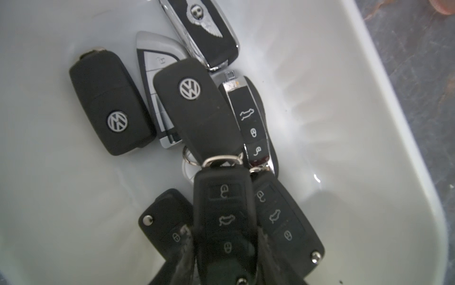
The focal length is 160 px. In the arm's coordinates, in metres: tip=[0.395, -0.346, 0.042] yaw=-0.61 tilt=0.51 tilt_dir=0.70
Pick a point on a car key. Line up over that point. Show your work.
Car key: pixel (224, 214)
Spot straight below the gripper: (226, 234)
Offset right in the picture ≈ -0.002 m
Offset up in the picture ≈ 0.015 m
Picture right, in the arm's axes = (cos(yaw), sin(yaw)) = (cos(-0.61), sin(-0.61)) = (0.820, -0.573)
Picture up, in the arm's axes = (-sin(yaw), cos(yaw)) = (0.573, 0.820)
Move = offset right × picture right + offset up × picture up = -0.002 × (0.820, -0.573) + 0.015 × (0.573, 0.820) = (0.007, 0.013) m
Target = tip + move = (0.395, -0.346) + (0.007, 0.013) = (0.402, -0.333) m
Length of the move = √(0.007² + 0.013²) = 0.015 m
Lined up already (within 0.02 m)? 0.015 < 0.02, so yes
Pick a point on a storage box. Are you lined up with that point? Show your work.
Storage box: pixel (369, 148)
Spot straight below the gripper: (226, 234)
Offset right in the picture ≈ 0.087 m
Offset up in the picture ≈ 0.047 m
Picture right, in the arm's axes = (cos(yaw), sin(yaw)) = (cos(-0.61), sin(-0.61)) = (0.820, -0.573)
Picture up, in the arm's axes = (-sin(yaw), cos(yaw)) = (0.573, 0.820)
Move = offset right × picture right + offset up × picture up = 0.087 × (0.820, -0.573) + 0.047 × (0.573, 0.820) = (0.098, -0.011) m
Target = tip + move = (0.395, -0.346) + (0.098, -0.011) = (0.493, -0.357) m
Length of the move = √(0.098² + (-0.011)²) = 0.099 m
Lined up (within 0.02 m)? 0.099 ≥ 0.02, so no
